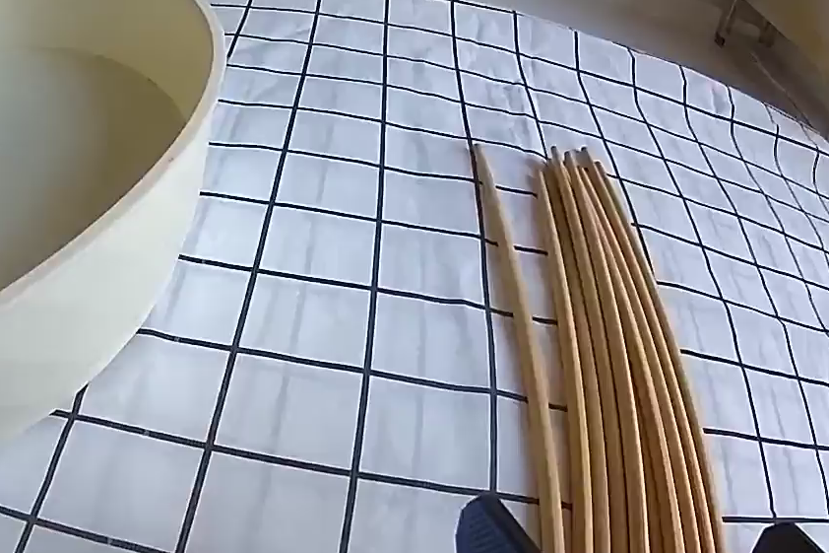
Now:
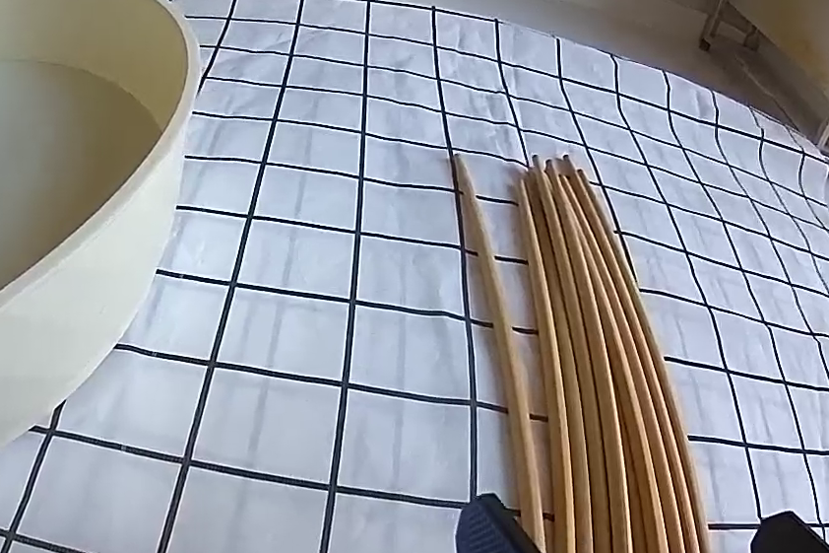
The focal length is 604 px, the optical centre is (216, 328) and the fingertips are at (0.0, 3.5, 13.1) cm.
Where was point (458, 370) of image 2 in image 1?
[478, 359]
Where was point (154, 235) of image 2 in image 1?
[177, 220]
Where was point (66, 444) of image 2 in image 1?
[88, 427]
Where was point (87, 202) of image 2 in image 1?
[106, 190]
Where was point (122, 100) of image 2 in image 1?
[143, 86]
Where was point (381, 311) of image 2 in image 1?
[402, 299]
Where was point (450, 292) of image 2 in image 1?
[470, 281]
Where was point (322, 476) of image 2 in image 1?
[344, 462]
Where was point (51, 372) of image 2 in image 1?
[73, 356]
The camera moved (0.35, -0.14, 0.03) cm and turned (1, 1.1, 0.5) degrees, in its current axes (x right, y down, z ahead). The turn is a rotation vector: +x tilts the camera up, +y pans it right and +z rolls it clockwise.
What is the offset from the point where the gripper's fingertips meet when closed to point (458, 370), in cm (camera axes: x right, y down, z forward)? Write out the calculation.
Same point in image 1: (478, 359)
Lens distortion: too large to triangulate
Depth by eye ≈ 20.7 cm
Right of the camera ≈ 8.8 cm
Down from the camera ≈ 1.5 cm
From the fingertips = (right, down, depth) − fingertips = (8.8, 1.5, 20.7) − (0.0, 3.5, 13.1) = (8.8, -2.0, 7.6) cm
Is that point where the fingertips would close? no
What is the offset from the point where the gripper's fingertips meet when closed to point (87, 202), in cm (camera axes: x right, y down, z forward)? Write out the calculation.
Same point in image 1: (106, 190)
Lens distortion: small
Corrected for the turn = (106, 190) rotated by (-1, -1.1, -0.5) degrees = (93, 202)
Disparity in x = 93 − 87 = 6 px, too small to triangulate
Depth by eye ≈ 22.9 cm
Right of the camera ≈ -5.0 cm
Down from the camera ≈ -4.9 cm
From the fingertips = (right, down, depth) − fingertips = (-5.0, -4.9, 22.9) − (0.0, 3.5, 13.1) = (-5.0, -8.4, 9.8) cm
Is that point where the fingertips would close? no
